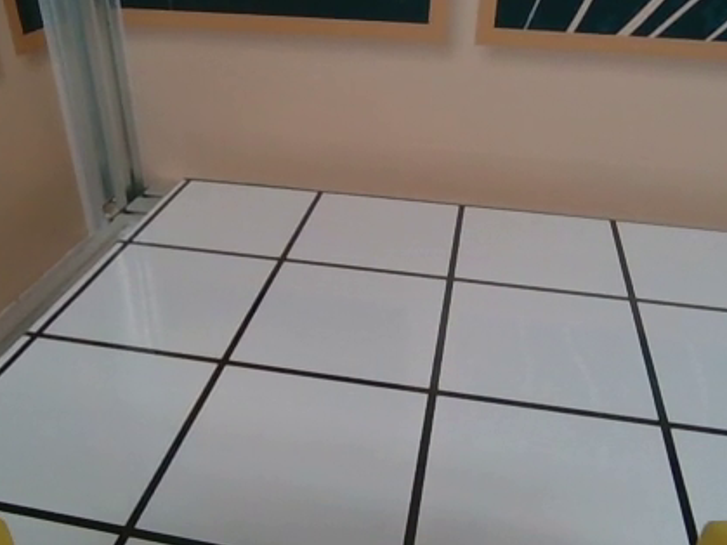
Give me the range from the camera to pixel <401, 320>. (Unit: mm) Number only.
359
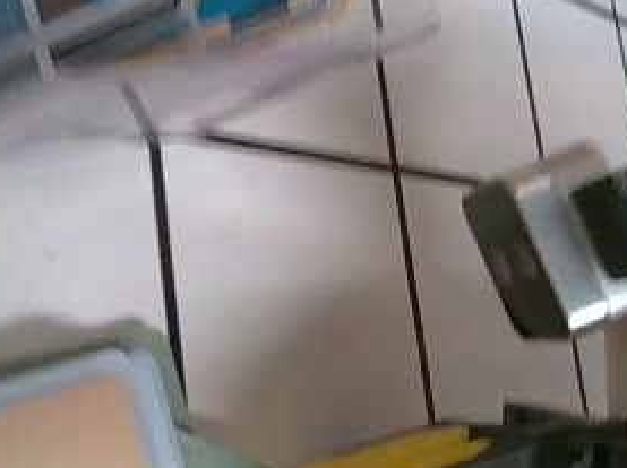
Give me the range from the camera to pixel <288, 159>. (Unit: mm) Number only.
265
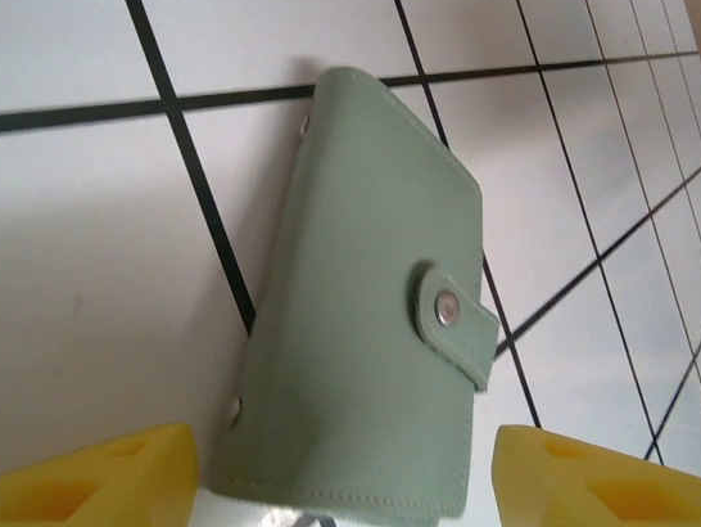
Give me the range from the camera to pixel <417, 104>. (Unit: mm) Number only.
176
